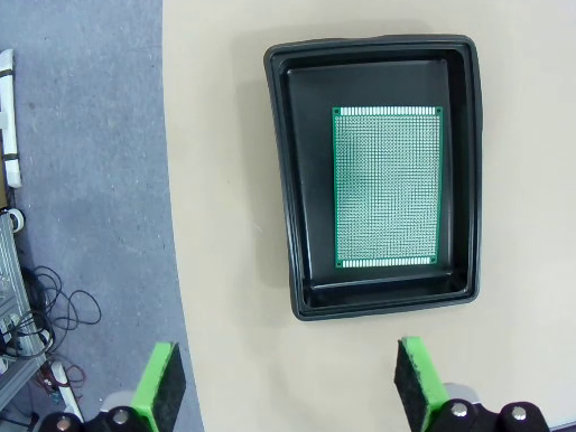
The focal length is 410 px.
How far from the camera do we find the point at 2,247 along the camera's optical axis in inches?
44.94

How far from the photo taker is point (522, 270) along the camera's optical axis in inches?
11.79

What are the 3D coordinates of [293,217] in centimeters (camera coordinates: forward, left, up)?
(26.6, -0.3, -0.1)

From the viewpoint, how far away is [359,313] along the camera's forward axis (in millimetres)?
283

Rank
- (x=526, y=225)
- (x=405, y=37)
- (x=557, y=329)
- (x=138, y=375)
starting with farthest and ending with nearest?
(x=138, y=375), (x=557, y=329), (x=526, y=225), (x=405, y=37)

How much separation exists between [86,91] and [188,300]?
42.30 inches

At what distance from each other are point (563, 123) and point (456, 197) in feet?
0.38

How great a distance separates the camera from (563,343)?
0.32 m

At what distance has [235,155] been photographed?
0.937ft

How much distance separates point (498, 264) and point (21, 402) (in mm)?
2114

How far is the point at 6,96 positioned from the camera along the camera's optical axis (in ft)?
3.64

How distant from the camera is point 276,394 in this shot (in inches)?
13.52

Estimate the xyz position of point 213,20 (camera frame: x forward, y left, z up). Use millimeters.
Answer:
(259, 53, 138)

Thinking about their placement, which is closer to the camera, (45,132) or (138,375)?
(45,132)

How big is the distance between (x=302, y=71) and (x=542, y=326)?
1.011 ft

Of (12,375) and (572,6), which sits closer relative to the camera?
(572,6)

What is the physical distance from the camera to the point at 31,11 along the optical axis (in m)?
1.05

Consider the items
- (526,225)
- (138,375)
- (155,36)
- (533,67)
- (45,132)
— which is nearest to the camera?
(533,67)

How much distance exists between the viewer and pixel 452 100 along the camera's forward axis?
0.26 meters

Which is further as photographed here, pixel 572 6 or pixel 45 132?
pixel 45 132

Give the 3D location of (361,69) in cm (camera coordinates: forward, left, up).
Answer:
(26.2, -5.0, 10.1)

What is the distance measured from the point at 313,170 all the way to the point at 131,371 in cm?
142.5

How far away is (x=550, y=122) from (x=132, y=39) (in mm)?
1141
